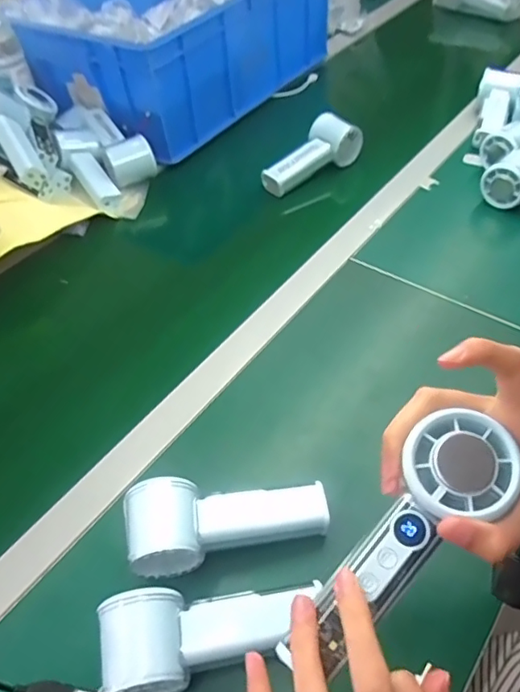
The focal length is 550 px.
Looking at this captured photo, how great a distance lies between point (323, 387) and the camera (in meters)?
0.539

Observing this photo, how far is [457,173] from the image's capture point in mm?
783

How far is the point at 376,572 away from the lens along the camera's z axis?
0.253 metres

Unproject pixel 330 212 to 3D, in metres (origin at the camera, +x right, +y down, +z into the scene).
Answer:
(0.111, -0.208, 0.868)

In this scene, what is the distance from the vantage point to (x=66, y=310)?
82.8 centimetres

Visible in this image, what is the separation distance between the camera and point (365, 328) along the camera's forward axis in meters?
0.584

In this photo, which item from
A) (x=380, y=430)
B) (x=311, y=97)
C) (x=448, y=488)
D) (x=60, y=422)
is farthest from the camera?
(x=311, y=97)

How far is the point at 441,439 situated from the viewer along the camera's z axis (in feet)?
0.875

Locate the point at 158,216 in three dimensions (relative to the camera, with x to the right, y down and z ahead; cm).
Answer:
(-15.3, -19.6, 85.4)

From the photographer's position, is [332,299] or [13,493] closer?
[332,299]

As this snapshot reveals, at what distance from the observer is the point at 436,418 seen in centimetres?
27.3

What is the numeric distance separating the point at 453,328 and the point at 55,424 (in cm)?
60.5

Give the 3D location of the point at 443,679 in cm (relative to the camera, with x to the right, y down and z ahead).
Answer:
(7.9, 14.3, 22.5)

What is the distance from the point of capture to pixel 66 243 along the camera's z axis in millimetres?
802

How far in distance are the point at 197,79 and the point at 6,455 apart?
2.032 ft

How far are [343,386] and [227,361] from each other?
11.7 cm

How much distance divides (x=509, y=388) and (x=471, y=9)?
128.7 cm

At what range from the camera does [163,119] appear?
79.9 centimetres

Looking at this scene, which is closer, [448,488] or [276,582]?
[448,488]

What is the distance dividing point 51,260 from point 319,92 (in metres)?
0.615

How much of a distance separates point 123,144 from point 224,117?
8.11 inches

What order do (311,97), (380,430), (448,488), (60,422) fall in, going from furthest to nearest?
1. (311,97)
2. (60,422)
3. (380,430)
4. (448,488)

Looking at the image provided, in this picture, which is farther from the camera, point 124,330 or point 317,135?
point 124,330
